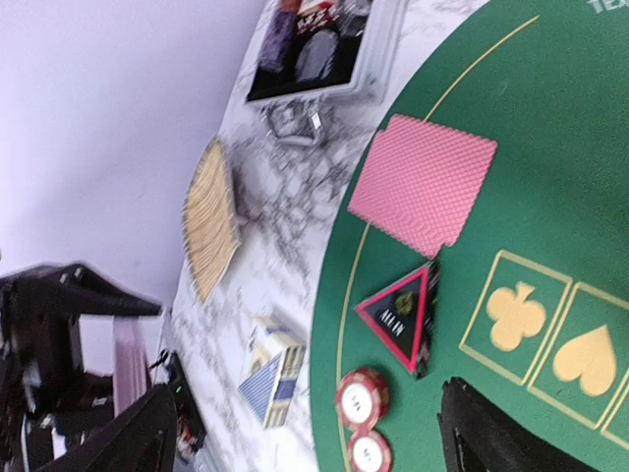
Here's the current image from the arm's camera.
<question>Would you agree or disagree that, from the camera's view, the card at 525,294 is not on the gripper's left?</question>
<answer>agree</answer>
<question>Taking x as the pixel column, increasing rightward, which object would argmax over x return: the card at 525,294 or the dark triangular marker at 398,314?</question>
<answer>the card</answer>
